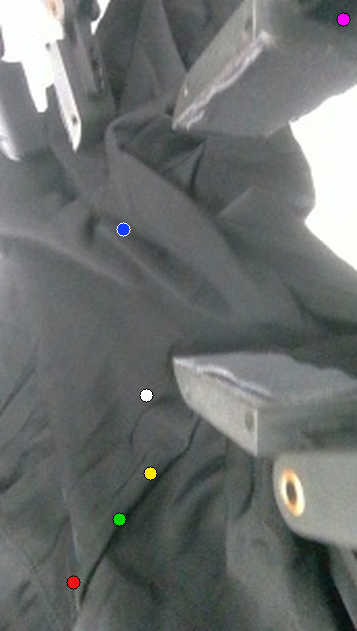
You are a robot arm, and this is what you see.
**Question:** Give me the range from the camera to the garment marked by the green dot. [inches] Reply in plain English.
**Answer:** 5.8 inches.

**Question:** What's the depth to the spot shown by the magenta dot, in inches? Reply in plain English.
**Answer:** About 2.6 inches from the camera.

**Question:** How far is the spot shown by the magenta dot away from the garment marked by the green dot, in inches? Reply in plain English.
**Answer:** About 5.7 inches, straight-line.

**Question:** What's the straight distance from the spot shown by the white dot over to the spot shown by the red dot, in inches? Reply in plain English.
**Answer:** Somewhere around 3.1 inches.

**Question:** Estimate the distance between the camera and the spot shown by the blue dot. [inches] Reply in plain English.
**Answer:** It's roughly 7.1 inches from the lens.

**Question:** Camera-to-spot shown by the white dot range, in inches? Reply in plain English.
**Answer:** Somewhere near 6.5 inches.

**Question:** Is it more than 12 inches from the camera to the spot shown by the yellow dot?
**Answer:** No.

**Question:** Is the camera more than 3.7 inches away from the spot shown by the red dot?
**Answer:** Yes.

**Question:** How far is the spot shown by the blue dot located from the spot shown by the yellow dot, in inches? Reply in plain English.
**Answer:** My estimate is 3.6 inches.

